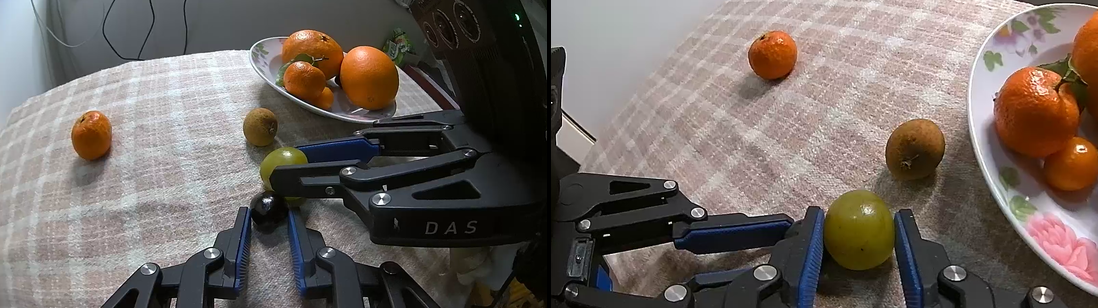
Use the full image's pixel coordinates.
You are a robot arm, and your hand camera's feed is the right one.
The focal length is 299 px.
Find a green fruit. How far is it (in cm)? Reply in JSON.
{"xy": [859, 229], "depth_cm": 11.3}
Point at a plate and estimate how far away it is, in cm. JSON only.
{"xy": [989, 145], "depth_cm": 11.3}
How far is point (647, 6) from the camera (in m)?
0.303
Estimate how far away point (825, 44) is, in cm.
23.6
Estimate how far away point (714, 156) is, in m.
0.200
